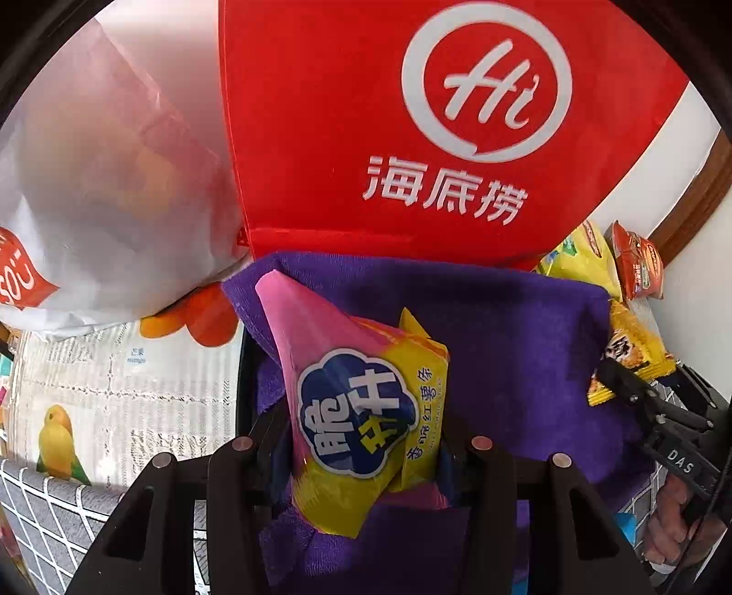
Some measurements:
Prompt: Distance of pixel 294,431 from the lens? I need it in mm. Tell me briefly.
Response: From the viewpoint of this photo, pixel 294,431 is 78 mm away.

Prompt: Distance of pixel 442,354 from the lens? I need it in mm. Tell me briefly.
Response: From the viewpoint of this photo, pixel 442,354 is 87 mm away.

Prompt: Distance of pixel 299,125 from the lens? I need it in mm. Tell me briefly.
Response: From the viewpoint of this photo, pixel 299,125 is 96 mm away.

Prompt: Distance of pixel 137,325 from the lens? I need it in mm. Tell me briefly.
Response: From the viewpoint of this photo, pixel 137,325 is 157 mm away.

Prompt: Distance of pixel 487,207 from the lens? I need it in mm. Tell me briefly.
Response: From the viewpoint of this photo, pixel 487,207 is 141 mm away.

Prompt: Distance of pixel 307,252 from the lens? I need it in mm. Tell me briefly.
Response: From the viewpoint of this photo, pixel 307,252 is 166 mm away.

